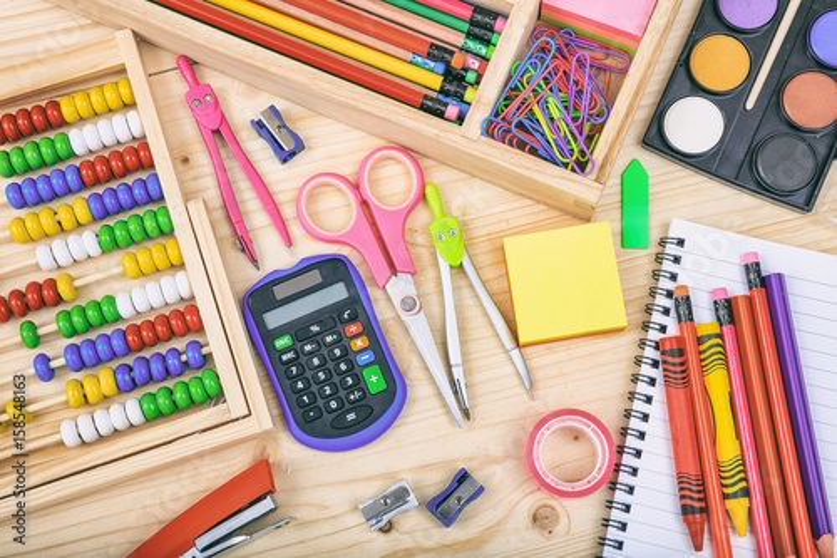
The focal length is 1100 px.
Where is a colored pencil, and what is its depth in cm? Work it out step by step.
Location: (742, 423)
Endpoints: (718, 289), (765, 553)
Size in pixels = √((765 - 718)² + (553 - 289)²) = 268 px
Actual size ≈ 12.3 cm
Distance = focal length · actual size / size in pixels = 1100 · 12.3 / 268 = 50.5 cm
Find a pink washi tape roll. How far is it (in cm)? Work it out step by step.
Location: (585, 428)
Endpoints: (526, 444), (615, 459)
Size in pixels = √((615 - 526)² + (459 - 444)²) = 90 px
Actual size ≈ 4.2 cm
Distance = focal length · actual size / size in pixels = 1100 · 4.2 / 90 = 51.3 cm
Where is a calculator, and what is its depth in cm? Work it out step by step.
Location: (325, 352)
Endpoints: (290, 268), (364, 444)
Size in pixels = √((364 - 290)² + (444 - 268)²) = 191 px
Actual size ≈ 8.9 cm
Distance = focal length · actual size / size in pixels = 1100 · 8.9 / 191 = 51.3 cm
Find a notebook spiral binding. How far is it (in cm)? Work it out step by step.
Location: (640, 394)
Endpoints: (613, 548), (670, 237)
Size in pixels = √((670 - 613)² + (548 - 237)²) = 316 px
Actual size ≈ 15.0 cm
Distance = focal length · actual size / size in pixels = 1100 · 15.0 / 316 = 52.2 cm
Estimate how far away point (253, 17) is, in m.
0.528
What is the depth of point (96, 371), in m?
0.530
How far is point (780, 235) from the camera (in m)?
0.536
